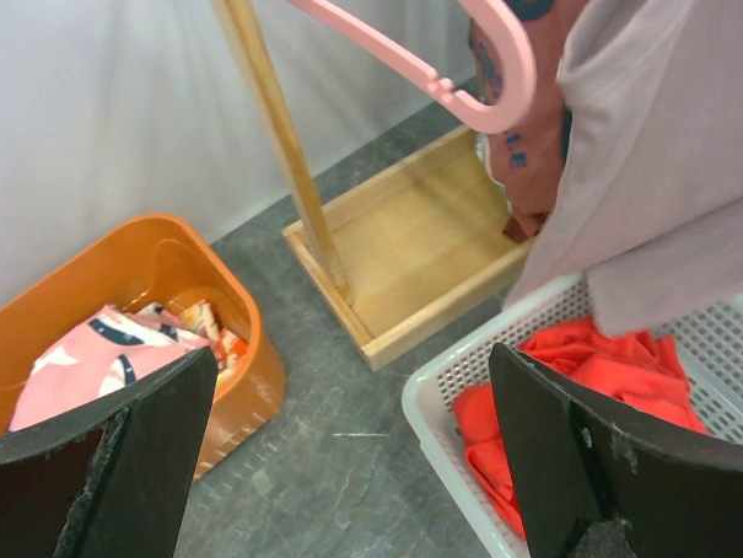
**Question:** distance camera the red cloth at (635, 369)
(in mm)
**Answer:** 456

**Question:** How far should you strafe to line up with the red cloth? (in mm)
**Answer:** right by 268

